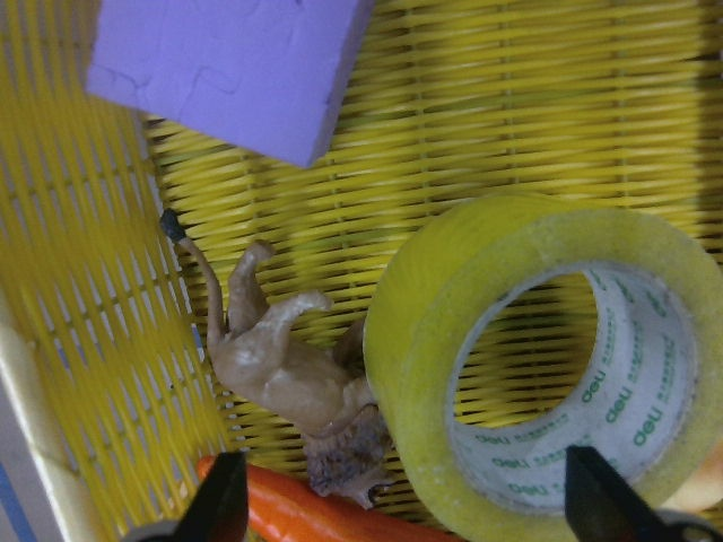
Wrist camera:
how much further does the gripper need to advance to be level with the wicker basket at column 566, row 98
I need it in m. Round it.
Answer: 0.04 m from the fingertips.
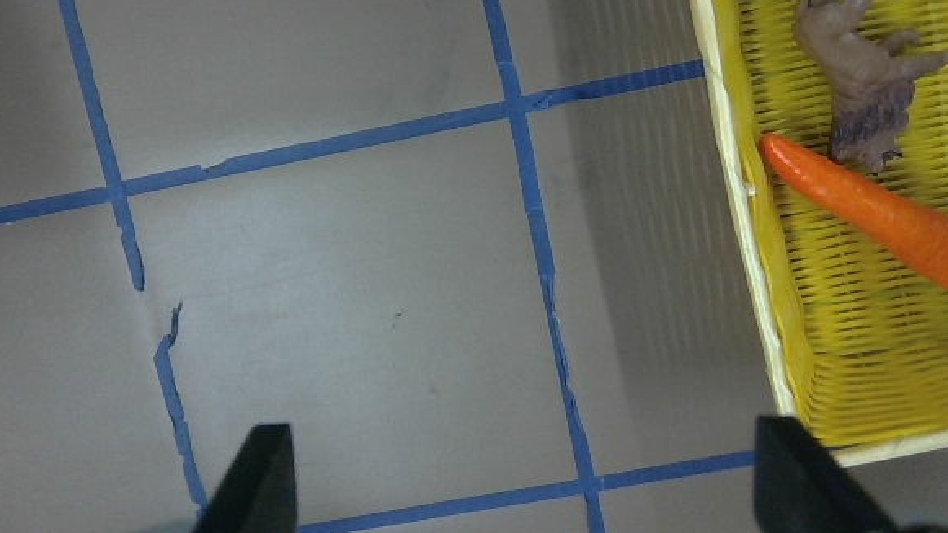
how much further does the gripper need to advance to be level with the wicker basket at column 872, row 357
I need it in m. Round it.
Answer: 0.26 m from the fingertips.
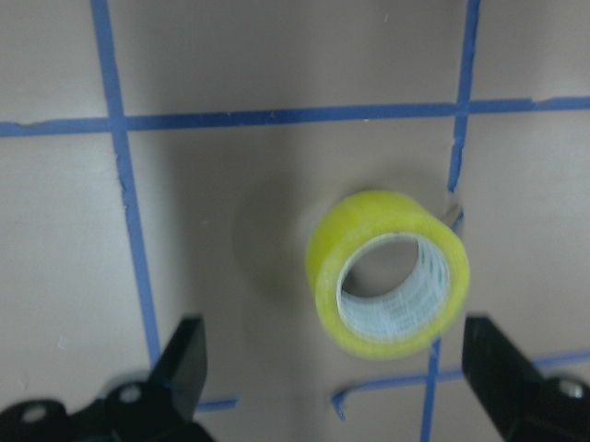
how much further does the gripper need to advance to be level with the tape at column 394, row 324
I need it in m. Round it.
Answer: 0.16 m from the fingertips.
